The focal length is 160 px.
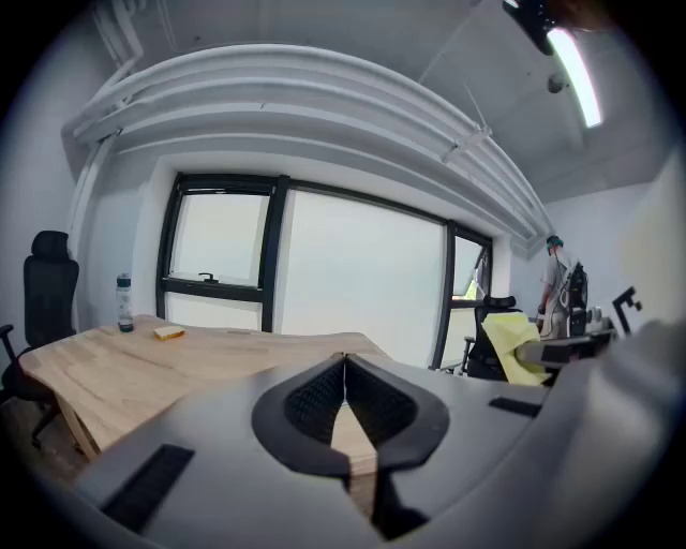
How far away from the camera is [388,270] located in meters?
1.388

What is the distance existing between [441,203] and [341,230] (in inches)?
35.04

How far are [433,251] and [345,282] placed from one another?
38.54 inches

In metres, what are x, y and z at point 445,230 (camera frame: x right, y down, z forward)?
(1.117, -0.477, 1.546)

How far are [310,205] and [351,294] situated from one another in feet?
2.588

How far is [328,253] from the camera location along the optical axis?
49.68 inches

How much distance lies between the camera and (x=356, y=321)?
1.320 m

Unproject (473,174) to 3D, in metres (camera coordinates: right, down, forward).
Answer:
(1.089, -0.829, 0.997)

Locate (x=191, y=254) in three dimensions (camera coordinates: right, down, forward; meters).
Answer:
(-1.168, -0.152, 0.989)

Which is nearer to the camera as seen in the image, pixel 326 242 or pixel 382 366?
pixel 382 366

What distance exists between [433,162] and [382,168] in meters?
0.439

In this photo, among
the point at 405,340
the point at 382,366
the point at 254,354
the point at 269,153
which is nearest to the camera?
the point at 382,366

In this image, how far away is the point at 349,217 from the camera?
1.302 m

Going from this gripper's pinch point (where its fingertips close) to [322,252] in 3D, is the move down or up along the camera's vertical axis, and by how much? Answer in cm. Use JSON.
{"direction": "up", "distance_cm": 22.2}

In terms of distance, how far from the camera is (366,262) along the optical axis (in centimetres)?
133.7

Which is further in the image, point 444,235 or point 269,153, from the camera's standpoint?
point 444,235

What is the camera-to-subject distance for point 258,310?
109.6cm

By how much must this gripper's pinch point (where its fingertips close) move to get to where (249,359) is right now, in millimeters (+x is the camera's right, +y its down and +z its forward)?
(-347, 261, 398)

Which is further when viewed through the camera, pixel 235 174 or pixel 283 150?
pixel 235 174

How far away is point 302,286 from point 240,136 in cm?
114.2

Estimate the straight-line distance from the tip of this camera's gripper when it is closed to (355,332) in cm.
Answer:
88.7

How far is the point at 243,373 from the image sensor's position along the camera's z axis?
1.379ft

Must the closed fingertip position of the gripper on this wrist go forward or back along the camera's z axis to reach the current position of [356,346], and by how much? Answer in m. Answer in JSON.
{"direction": "forward", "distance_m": 0.628}

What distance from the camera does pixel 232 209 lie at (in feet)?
3.458

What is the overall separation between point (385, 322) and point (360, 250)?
2.203 feet

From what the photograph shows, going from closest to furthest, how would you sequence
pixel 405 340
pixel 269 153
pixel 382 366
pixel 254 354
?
pixel 382 366 < pixel 254 354 < pixel 269 153 < pixel 405 340

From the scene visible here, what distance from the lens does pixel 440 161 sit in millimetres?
958
